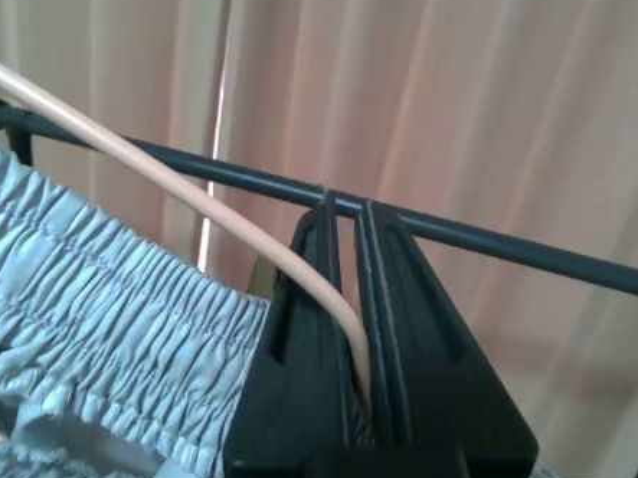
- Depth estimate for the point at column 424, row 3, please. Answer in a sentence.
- The camera is separated from the point at column 424, row 3 by 0.533 m.
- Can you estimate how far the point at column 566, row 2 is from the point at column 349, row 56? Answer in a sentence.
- The Euclidean distance from the point at column 349, row 56 to the point at column 566, row 2 measures 0.243 m.
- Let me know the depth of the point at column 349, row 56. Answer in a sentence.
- The point at column 349, row 56 is at a depth of 0.568 m.
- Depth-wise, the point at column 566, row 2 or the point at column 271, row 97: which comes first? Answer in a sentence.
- In the depth comparison of the point at column 566, row 2 and the point at column 271, row 97, the closer one is the point at column 566, row 2.
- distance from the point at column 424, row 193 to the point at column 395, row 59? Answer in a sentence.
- The point at column 424, row 193 and the point at column 395, row 59 are 0.176 m apart.
